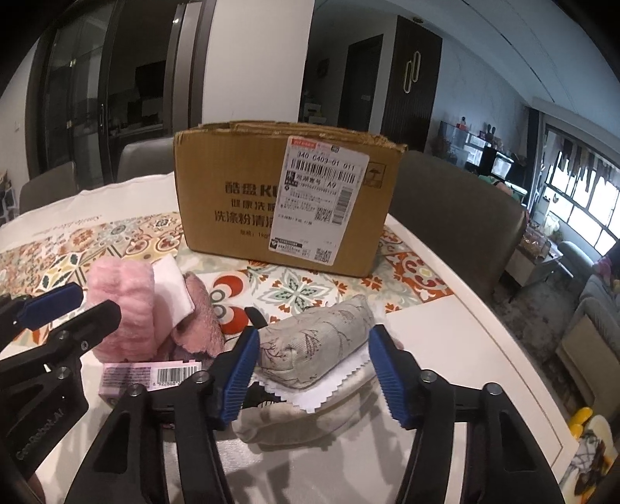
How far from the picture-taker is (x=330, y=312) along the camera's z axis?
144mm

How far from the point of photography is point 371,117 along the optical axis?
2318mm

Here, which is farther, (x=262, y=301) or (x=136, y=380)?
(x=262, y=301)

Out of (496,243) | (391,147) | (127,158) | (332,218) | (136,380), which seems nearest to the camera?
(136,380)

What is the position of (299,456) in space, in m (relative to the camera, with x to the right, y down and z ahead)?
(-0.009, 0.124, 0.121)

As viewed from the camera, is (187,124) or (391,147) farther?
(187,124)

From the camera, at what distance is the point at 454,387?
68 mm

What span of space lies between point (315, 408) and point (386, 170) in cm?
19.2

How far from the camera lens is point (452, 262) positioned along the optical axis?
0.377 meters

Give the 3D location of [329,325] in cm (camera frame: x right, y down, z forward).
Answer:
(0.9, 3.3, 13.1)

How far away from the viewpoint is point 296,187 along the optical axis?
0.214m

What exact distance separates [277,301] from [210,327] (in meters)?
0.082

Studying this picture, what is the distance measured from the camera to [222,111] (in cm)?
110.3

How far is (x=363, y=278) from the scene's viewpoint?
0.912ft

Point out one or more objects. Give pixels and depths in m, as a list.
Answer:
- white zigzag-edged cloth (329,392): 0.115 m
- grey embroidered pouch (314,345): 0.118 m
- dusty pink cloth (202,318): 0.164 m

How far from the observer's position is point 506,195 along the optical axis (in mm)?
305

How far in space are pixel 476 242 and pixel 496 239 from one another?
39 mm

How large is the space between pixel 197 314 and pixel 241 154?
0.478ft
